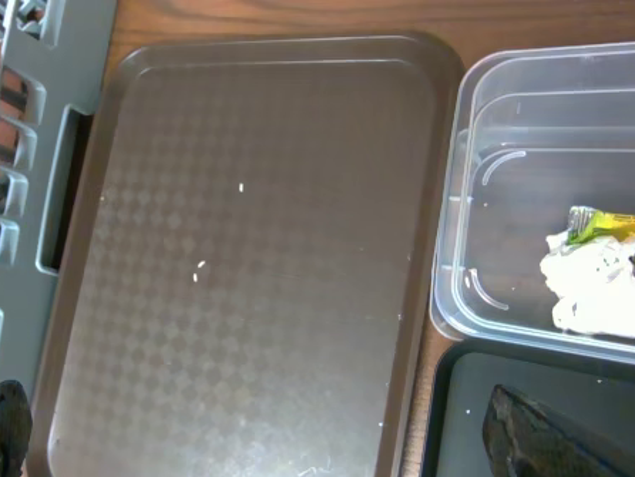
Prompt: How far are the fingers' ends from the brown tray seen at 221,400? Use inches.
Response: Looks like 10.2 inches.

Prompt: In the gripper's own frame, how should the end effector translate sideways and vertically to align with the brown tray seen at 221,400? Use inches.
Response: Shift 0.9 inches left and 6.6 inches down.

